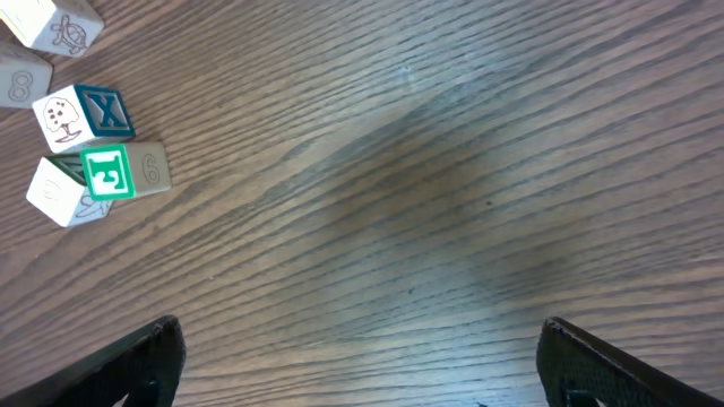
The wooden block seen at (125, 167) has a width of 2.9 centimetres.
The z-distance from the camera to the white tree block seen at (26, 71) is 21.3 centimetres.
